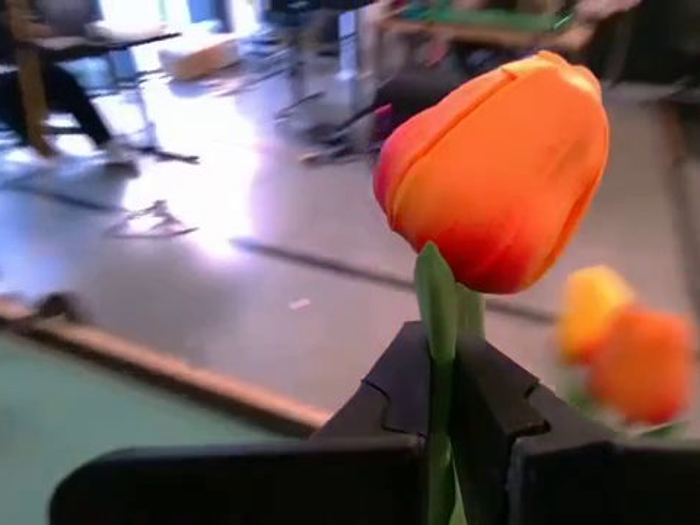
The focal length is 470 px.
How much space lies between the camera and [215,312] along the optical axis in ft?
6.606

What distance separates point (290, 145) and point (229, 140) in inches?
18.36

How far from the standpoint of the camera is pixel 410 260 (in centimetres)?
225.8

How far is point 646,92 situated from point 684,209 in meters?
2.477

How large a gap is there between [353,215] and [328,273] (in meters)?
0.547

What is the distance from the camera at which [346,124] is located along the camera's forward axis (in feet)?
11.551

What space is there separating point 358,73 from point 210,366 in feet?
8.838

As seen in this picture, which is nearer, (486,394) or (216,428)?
(486,394)

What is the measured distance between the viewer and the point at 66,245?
8.144 feet

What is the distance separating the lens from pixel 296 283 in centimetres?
214.3

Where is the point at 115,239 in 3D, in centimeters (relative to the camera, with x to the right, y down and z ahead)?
(-116.3, -11.4, 250.4)

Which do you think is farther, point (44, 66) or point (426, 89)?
point (426, 89)

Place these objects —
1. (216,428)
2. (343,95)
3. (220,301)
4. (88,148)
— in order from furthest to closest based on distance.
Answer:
(343,95)
(88,148)
(220,301)
(216,428)

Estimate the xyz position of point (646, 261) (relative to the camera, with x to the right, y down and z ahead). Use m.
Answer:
(1.466, -0.004, 2.188)

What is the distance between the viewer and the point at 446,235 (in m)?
0.097

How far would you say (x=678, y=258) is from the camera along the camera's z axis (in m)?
2.201

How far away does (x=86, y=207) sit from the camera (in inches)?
109.48
